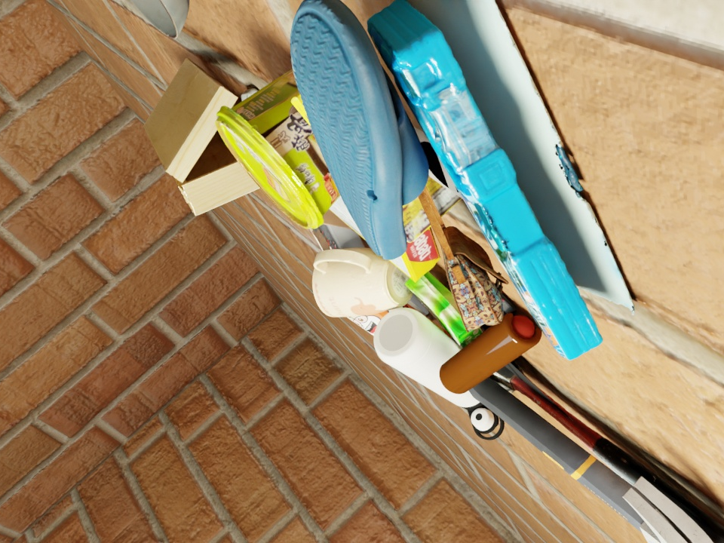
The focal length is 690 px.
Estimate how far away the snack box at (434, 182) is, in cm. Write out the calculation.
Endpoints: (291, 102), (458, 200)
Physical span: about 15.5 cm
Span in pixels = sqrt((458 - 291)^2 + (200 - 102)^2) = 194 px
Depth = focal length * physical span / span in pixels = 690 * 15.5 / 194 = 55.1 cm
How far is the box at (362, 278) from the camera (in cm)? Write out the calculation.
Endpoints: (312, 291), (412, 292)
Physical span: about 13.7 cm
Span in pixels = sqrt((412 - 312)^2 + (292 - 291)^2) = 100 px
Depth = focal length * physical span / span in pixels = 690 * 13.7 / 100 = 94.5 cm
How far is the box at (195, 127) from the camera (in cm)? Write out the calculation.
Endpoints: (184, 61), (249, 193)
Physical span: about 19.8 cm
Span in pixels = sqrt((249 - 184)^2 + (193 - 61)^2) = 147 px
Depth = focal length * physical span / span in pixels = 690 * 19.8 / 147 = 92.9 cm
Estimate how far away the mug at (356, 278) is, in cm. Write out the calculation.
Endpoints: (312, 292), (411, 292)
Physical span: about 11.7 cm
Span in pixels = 411 - 312 = 99 px
Depth = focal length * physical span / span in pixels = 690 * 11.7 / 99 = 81.5 cm
